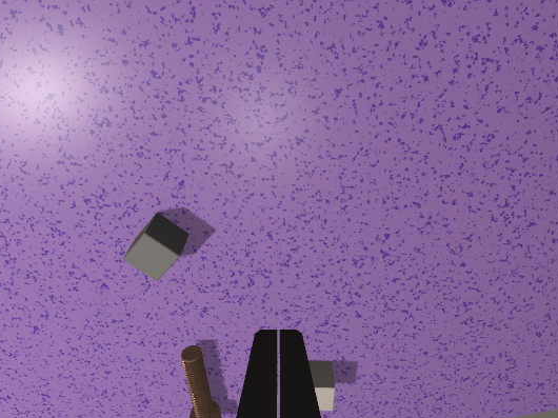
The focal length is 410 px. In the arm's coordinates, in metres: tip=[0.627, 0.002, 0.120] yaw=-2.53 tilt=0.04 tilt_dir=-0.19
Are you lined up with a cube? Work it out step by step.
Cube: at (323, 383)
Going straight down, the gripper lands at: (285, 119)
Offset right in the image ≈ 0.036 m
Offset up in the image ≈ -0.248 m
Image right, in the arm's axes = (cos(yaw), sin(yaw)) = (cos(-2.53), sin(-2.53)) = (-0.819, -0.574)
Image up, in the arm's axes = (-sin(yaw), cos(yaw)) = (0.574, -0.819)
Move = offset right * image right + offset up * image up = 0.036 * (-0.819, -0.574) + (-0.248) * (0.574, -0.819) = (-0.172, 0.182) m
New position = tip + move = (0.627, 0.002) + (-0.172, 0.182) = (0.455, 0.184) m
Length of the move = sqrt((-0.172)^2 + 0.182^2) = 0.250 m
Lined up (within 0.02 m)? 0.250 >= 0.02, so no
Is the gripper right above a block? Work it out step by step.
Block: at (157, 246)
Going straight down, the gripper lands at: (285, 119)
Offset right in the image ≈ -0.099 m
Offset up in the image ≈ -0.092 m
Image right, in the arm's axes = (cos(yaw), sin(yaw)) = (cos(-2.53), sin(-2.53)) = (-0.819, -0.574)
Image up, in the arm's axes = (-sin(yaw), cos(yaw)) = (0.574, -0.819)
Move = offset right * image right + offset up * image up = -0.099 * (-0.819, -0.574) + (-0.092) * (0.574, -0.819) = (0.028, 0.132) m
New position = tip + move = (0.627, 0.002) + (0.028, 0.132) = (0.655, 0.134) m
Length of the move = sqrt(0.028^2 + 0.132^2) = 0.135 m
Lined up (within 0.02 m)? 0.135 >= 0.02, so no
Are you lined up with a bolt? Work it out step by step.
Bolt: at (199, 385)
Going straight down, the gripper lands at: (285, 119)
Offset right in the image ≈ -0.081 m
Offset up in the image ≈ -0.258 m
Image right, in the arm's axes = (cos(yaw), sin(yaw)) = (cos(-2.53), sin(-2.53)) = (-0.819, -0.574)
Image up, in the arm's axes = (-sin(yaw), cos(yaw)) = (0.574, -0.819)
Move = offset right * image right + offset up * image up = -0.081 * (-0.819, -0.574) + (-0.258) * (0.574, -0.819) = (-0.082, 0.258) m
New position = tip + move = (0.627, 0.002) + (-0.082, 0.258) = (0.545, 0.260) m
Length of the move = sqrt((-0.082)^2 + 0.258^2) = 0.271 m
Lined up (within 0.02 m)? 0.271 >= 0.02, so no
